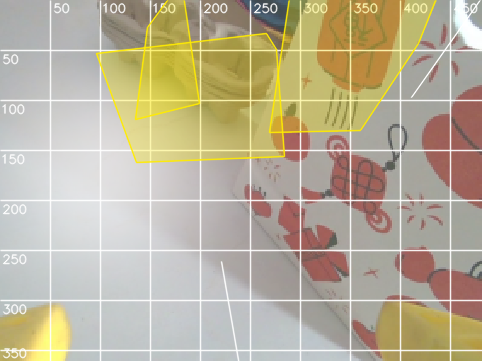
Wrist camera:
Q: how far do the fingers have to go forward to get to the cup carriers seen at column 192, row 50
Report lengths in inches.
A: 12.4 inches
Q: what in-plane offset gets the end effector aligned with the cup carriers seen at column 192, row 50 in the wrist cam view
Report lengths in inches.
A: 1.2 inches to the left / 2.5 inches up
